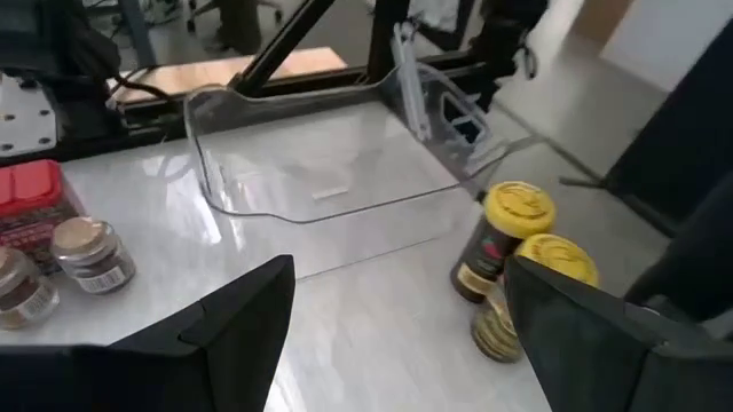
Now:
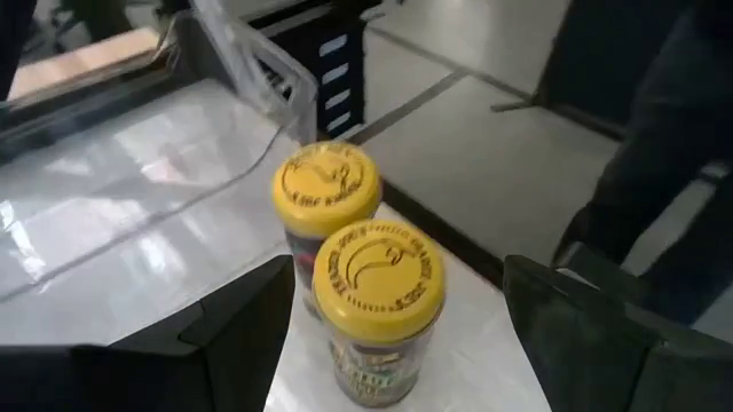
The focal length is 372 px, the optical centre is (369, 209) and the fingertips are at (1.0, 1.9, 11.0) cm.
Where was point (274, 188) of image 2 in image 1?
[489, 201]
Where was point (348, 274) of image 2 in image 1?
[547, 259]
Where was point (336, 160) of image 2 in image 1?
[530, 194]
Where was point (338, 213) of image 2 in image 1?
[534, 225]
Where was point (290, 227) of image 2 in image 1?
[500, 227]
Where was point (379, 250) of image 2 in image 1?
[562, 251]
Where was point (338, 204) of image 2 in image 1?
[533, 220]
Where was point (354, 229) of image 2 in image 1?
[546, 236]
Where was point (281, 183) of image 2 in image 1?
[496, 199]
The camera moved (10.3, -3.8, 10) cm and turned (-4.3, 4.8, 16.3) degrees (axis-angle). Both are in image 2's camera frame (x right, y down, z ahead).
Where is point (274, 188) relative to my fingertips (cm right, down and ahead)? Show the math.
Match in image 1: (489, 201)
Lens distortion: small
Without the rotation = (489, 201) rotated by (4.3, -4.8, -16.3) degrees = (446, 145)
Parallax in x = 446 - 274 = 172 px
Pixels from centre = 446 - 369 = 77 px
Depth = (focal length * move right - pixels from centre * move ahead) / parallax = (372 * 10.3 - 77 * 10) / 172 = (3831.6 - 770) / 172 = 3061.6 / 172 = 17.8 cm
Right of the camera = (x - centre x) * depth / focal length = (274 - 369) * 17.8 / 372 = -4.5 cm
Down from the camera = (y - centre y) * depth / focal length = (188 - 209) * 17.8 / 372 = -1.0 cm
Offset = (right, down, depth) - fingertips = (-4.5, -1.0, 17.8) - (1.0, 1.9, 11.0) = (-5.5, -2.9, 6.8) cm
Would the fingertips close on that exact spot? no
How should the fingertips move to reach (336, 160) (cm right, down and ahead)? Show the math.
Match in image 1: (530, 194)
Lens distortion: small
Without the rotation = (530, 194) rotated by (4.3, -4.8, -16.3) degrees = (482, 128)
Parallax in x = 482 - 336 = 146 px
Pixels from centre = 482 - 369 = 113 px
Depth = (focal length * move right - pixels from centre * move ahead) / parallax = (372 * 10.3 - 113 * 10) / 146 = (3831.6 - 1130) / 146 = 2701.6 / 146 = 18.5 cm
Right of the camera = (x - centre x) * depth / focal length = (336 - 369) * 18.5 / 372 = -1.6 cm
Down from the camera = (y - centre y) * depth / focal length = (160 - 209) * 18.5 / 372 = -2.4 cm
Offset = (right, down, depth) - fingertips = (-1.6, -2.4, 18.5) - (1.0, 1.9, 11.0) = (-2.6, -4.3, 7.5) cm
Would the fingertips close on that exact spot? no
